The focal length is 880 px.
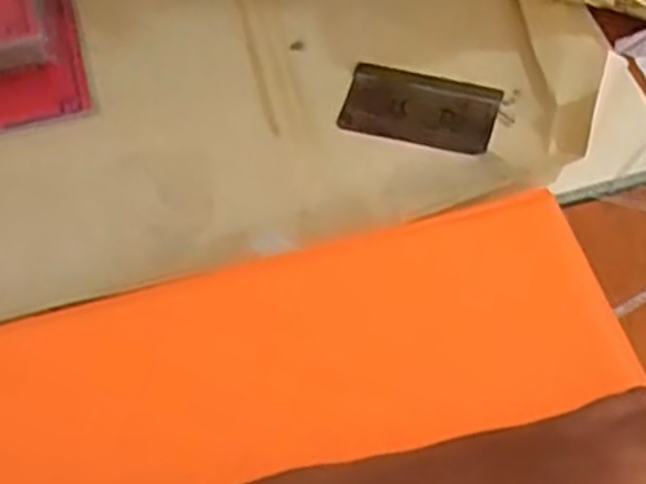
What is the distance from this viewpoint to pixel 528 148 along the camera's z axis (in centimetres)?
43.9

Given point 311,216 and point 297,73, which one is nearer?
point 311,216

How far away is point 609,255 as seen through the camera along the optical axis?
40.5 centimetres

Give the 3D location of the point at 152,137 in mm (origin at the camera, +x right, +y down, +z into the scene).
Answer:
(-83, -52, 458)

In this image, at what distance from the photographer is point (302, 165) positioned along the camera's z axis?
447 millimetres

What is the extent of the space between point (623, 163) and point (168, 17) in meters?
0.26

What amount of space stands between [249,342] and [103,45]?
0.661 feet

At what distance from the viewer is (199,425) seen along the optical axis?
1.247 ft

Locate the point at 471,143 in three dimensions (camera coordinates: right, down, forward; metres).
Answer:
(0.076, -0.051, 0.446)

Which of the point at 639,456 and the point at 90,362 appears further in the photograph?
the point at 90,362

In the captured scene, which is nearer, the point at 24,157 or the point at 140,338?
the point at 140,338

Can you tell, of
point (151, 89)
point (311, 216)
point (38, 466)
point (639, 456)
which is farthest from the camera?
point (151, 89)

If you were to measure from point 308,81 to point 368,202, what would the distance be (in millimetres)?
88

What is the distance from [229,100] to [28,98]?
100 millimetres

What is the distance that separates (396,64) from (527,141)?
0.300 ft

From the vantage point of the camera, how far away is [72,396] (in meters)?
0.38

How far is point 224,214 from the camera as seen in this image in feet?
1.41

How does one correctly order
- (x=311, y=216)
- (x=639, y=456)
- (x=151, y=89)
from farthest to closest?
(x=151, y=89) → (x=311, y=216) → (x=639, y=456)

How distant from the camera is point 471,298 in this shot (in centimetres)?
38.8

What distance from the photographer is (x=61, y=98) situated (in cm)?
47.6

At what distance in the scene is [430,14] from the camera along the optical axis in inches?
19.81

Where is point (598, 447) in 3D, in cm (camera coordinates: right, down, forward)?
(9.3, 7.0, 28.4)

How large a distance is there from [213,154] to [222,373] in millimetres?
120
